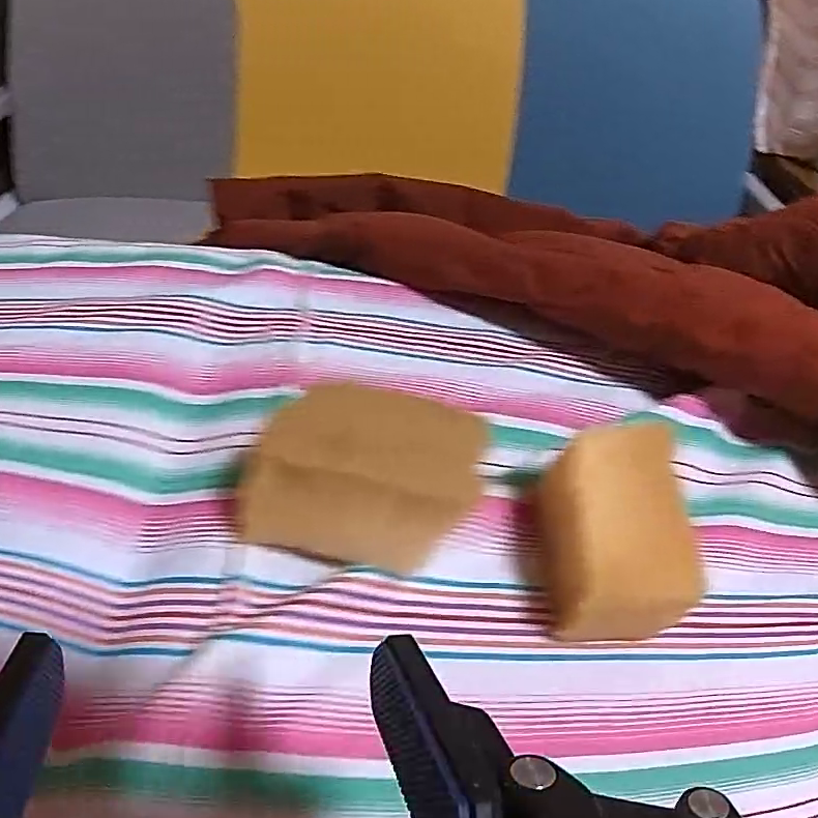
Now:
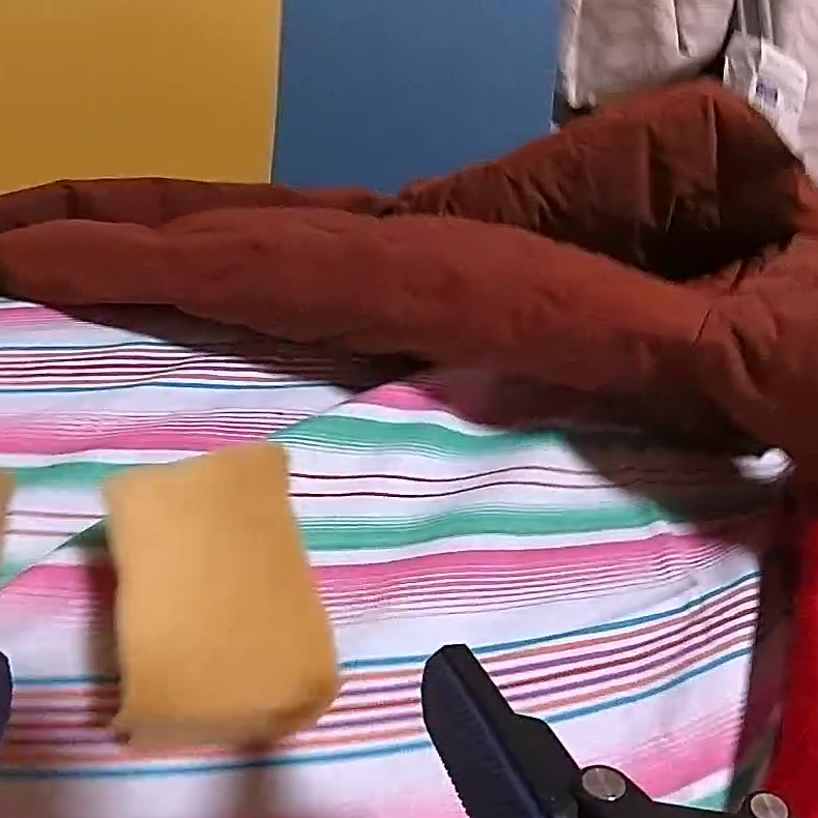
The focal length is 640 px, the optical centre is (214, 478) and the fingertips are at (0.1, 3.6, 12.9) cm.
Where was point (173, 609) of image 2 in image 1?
[617, 534]
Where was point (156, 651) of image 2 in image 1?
[609, 563]
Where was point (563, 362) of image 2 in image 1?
[802, 397]
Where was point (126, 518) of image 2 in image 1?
[582, 466]
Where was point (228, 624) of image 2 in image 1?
[650, 545]
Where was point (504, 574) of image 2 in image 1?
[759, 547]
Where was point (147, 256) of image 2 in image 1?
[515, 262]
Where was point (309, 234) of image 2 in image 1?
[645, 270]
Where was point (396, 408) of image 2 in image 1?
[689, 414]
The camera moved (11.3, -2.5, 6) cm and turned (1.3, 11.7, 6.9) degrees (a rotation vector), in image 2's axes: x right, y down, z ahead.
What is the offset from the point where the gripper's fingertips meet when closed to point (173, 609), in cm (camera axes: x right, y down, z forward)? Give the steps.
Match in image 1: (617, 534)
Lens distortion: too large to triangulate
Depth by eye ≈ 15.9 cm
Right of the camera = (x - centre x) × depth / focal length = (173 - 214) × 15.9 / 640 = -1.0 cm
Down from the camera = (y - centre y) × depth / focal length = (609 - 478) × 15.9 / 640 = 3.3 cm
Offset = (right, down, depth) - fingertips = (-1.0, 3.3, 15.9) - (0.1, 3.6, 12.9) = (-1.1, -0.3, 3.0) cm
Between the fingers? no
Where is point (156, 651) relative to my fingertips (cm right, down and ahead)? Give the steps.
Match in image 1: (609, 563)
Lens distortion: too large to triangulate
Depth by eye ≈ 15.3 cm
Right of the camera ≈ -1.4 cm
Down from the camera ≈ 4.3 cm
Offset = (right, down, depth) - fingertips = (-1.4, 4.3, 15.3) - (0.1, 3.6, 12.9) = (-1.5, 0.7, 2.4) cm
Between the fingers? no
